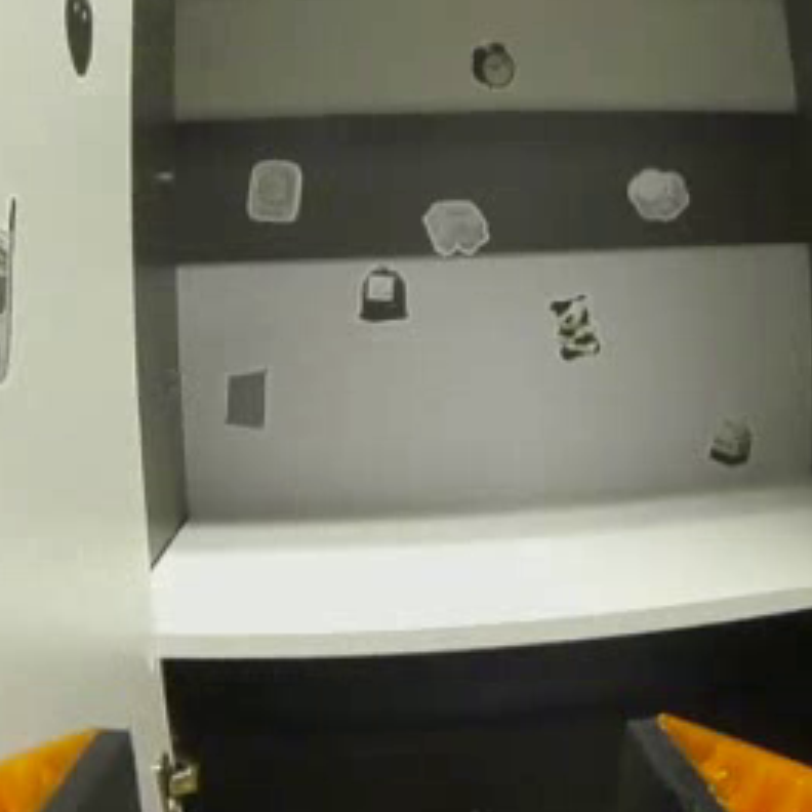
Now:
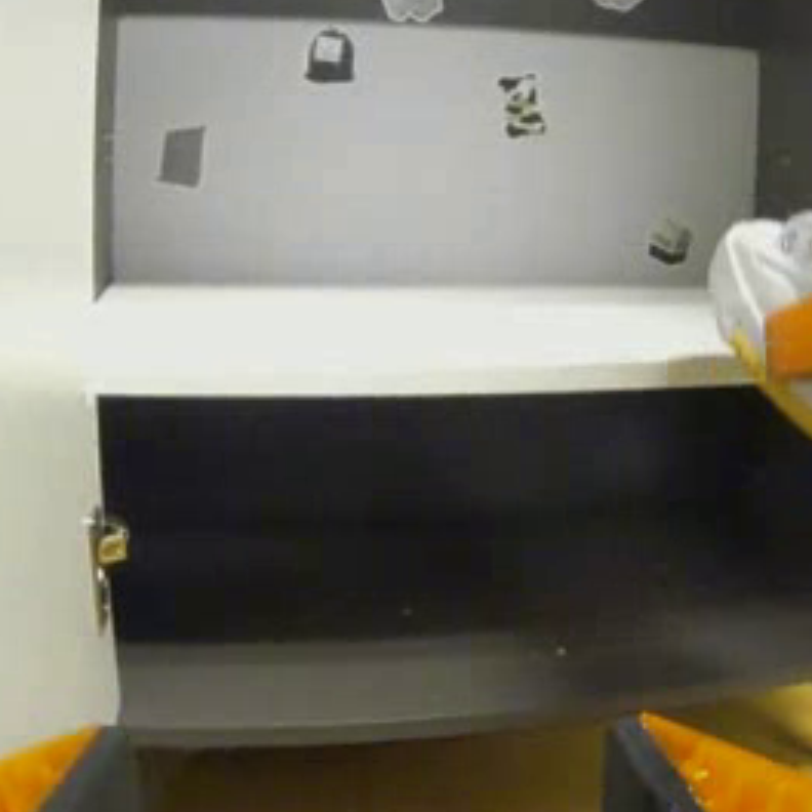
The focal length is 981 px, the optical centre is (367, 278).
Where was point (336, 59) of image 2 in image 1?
[389, 298]
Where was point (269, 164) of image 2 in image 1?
[330, 402]
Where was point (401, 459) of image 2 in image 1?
[477, 668]
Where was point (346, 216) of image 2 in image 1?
[409, 442]
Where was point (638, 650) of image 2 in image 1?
out of view
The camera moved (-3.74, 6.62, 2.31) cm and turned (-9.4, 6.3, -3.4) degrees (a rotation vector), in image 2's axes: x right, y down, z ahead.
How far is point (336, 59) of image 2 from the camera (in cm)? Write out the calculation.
In image 1: (389, 298)
Lens distortion: too large to triangulate
Estimated depth ≈ 67.0 cm
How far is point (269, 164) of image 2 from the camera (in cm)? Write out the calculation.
In image 1: (330, 402)
Lens distortion: too large to triangulate
Estimated depth ≈ 67.7 cm
